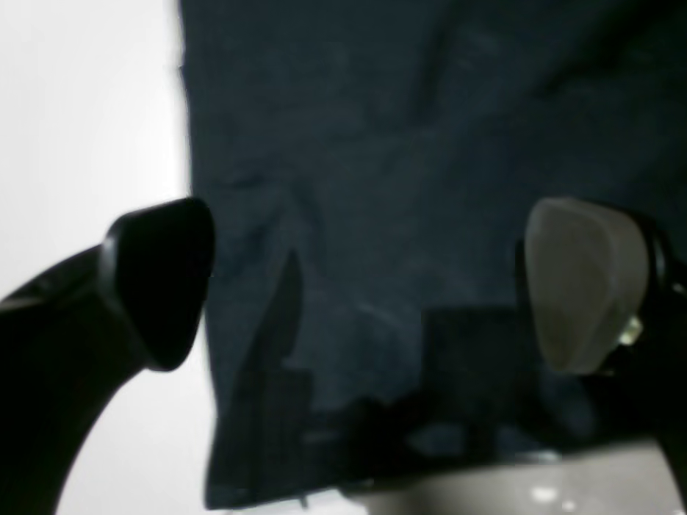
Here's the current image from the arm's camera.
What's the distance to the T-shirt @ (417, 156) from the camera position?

16.1 centimeters

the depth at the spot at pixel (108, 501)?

18.9 centimeters

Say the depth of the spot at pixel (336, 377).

15.7 centimeters

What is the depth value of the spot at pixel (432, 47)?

16.5 centimeters

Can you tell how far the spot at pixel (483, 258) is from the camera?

14.3 centimeters

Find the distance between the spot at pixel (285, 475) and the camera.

15.7 centimeters

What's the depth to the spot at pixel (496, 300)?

13.8 centimeters

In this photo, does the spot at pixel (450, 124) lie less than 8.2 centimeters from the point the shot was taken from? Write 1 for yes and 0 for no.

0

